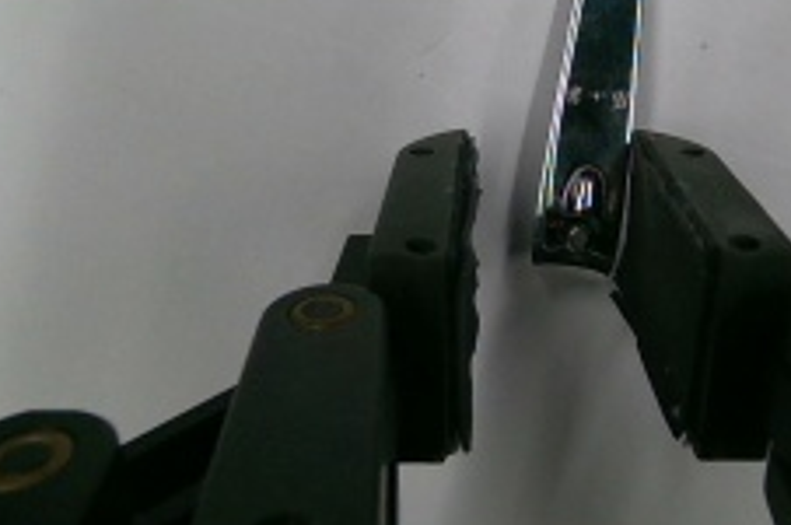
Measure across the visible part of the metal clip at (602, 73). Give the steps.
Actual size ~ 1.0 cm
Edges: (563, 67), (636, 79)
Apparent size = sqrt((636 - 563)**2 + (79 - 67)**2) = 74 px
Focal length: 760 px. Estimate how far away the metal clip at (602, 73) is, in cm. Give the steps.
Distance from the camera = focal length * actual size / apparent size = 760 * 1.0 / 74 = 10.3 cm
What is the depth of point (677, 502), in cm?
11.8
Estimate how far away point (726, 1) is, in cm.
11.4
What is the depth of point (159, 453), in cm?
6.4
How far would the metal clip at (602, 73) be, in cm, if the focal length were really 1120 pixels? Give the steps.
Distance from the camera = focal length * actual size / apparent size = 1120 * 1.0 / 74 = 15.1 cm
